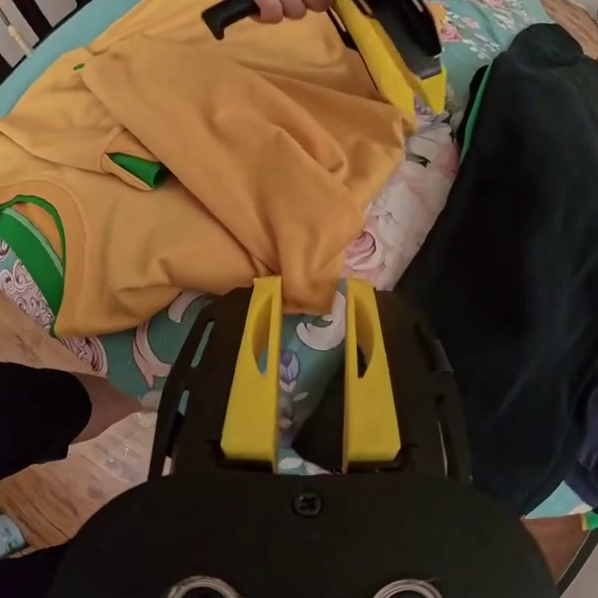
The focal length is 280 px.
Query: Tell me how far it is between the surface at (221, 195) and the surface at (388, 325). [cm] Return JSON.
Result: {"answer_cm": 14.4}
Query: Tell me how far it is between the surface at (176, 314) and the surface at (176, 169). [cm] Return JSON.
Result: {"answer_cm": 10.7}
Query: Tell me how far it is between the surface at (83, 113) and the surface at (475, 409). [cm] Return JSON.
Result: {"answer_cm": 46.2}
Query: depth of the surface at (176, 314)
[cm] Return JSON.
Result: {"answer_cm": 18.2}
